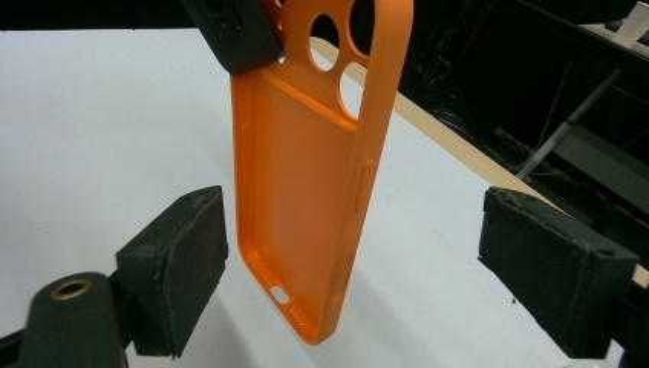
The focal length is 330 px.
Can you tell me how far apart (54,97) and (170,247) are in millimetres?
331

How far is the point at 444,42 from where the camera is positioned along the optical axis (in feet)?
5.835

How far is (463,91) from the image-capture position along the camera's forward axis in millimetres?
1849

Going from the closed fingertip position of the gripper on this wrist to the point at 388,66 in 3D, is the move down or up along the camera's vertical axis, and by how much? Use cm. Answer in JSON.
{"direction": "up", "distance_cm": 3.5}

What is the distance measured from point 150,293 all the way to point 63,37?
0.437m

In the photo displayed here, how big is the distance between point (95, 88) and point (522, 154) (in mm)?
1921

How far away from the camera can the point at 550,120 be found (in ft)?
5.079

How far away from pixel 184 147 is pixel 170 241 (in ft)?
0.842

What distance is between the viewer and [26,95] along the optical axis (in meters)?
0.293

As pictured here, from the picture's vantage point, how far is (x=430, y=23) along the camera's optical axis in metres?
1.402

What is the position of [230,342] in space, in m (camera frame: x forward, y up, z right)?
(0.197, -0.095, -0.056)

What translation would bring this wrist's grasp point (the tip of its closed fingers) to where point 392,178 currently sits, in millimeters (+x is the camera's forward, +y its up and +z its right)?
(240, 11, 64)

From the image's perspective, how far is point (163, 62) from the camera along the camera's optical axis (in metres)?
0.390

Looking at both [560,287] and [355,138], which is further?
[355,138]

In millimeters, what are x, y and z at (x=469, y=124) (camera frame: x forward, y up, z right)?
(1767, 310, 775)

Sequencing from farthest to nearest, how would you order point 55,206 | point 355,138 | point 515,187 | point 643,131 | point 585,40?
point 643,131
point 585,40
point 515,187
point 55,206
point 355,138

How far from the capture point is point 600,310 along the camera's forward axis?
6.5cm

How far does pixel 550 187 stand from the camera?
168.0 centimetres

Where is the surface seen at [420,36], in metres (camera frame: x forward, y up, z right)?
(1.443, 0.641, 0.420)

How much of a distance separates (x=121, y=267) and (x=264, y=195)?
3.95 inches

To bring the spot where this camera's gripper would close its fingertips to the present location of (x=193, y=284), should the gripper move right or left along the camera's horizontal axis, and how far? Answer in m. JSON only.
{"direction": "left", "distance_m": 0.039}

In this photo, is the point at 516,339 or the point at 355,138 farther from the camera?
the point at 516,339

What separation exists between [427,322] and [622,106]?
5.513 feet

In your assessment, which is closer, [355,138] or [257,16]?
[355,138]

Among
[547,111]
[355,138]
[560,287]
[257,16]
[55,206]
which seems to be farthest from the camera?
[547,111]

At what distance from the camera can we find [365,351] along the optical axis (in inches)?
8.45

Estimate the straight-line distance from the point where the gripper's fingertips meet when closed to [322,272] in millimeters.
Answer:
46
